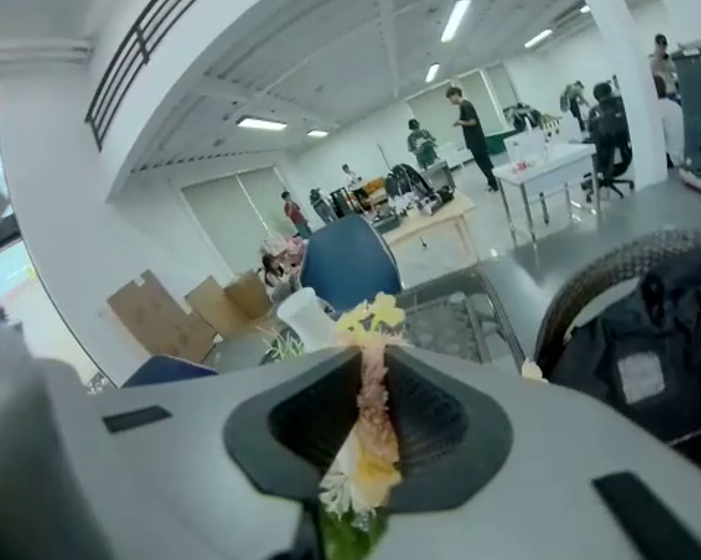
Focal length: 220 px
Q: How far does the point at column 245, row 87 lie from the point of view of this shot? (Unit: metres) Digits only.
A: 2.003
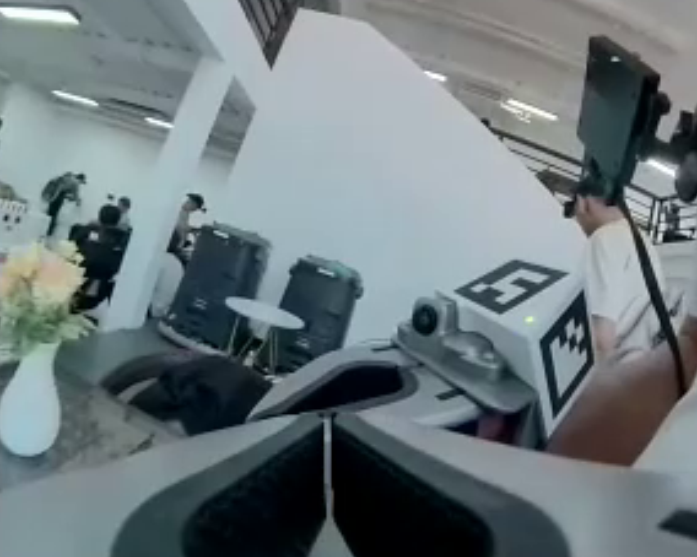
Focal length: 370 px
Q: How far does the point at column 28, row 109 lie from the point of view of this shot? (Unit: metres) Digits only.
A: 4.960
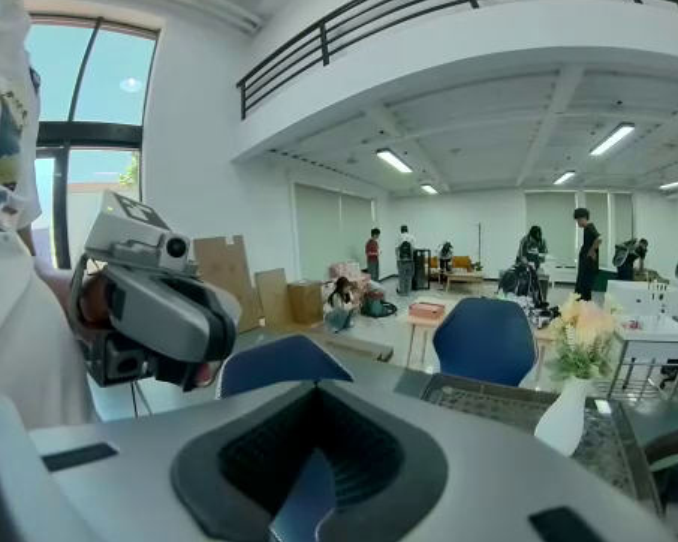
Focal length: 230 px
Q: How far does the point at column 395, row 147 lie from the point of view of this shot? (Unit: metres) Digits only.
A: 3.422
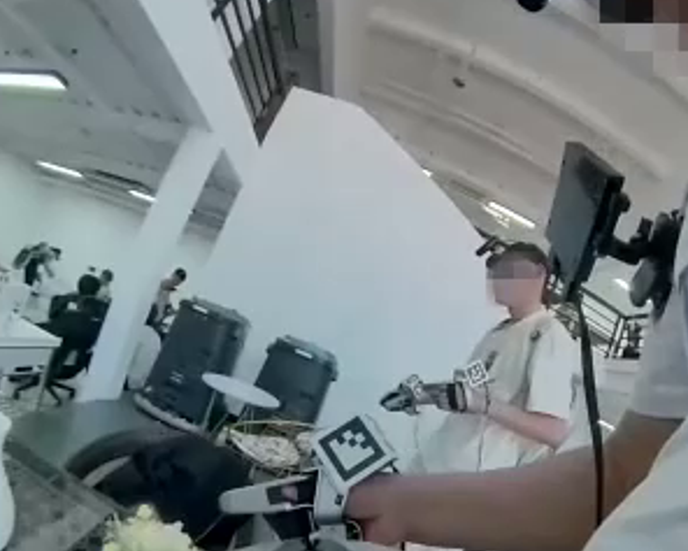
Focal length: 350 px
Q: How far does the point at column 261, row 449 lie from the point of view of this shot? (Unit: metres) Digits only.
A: 1.623
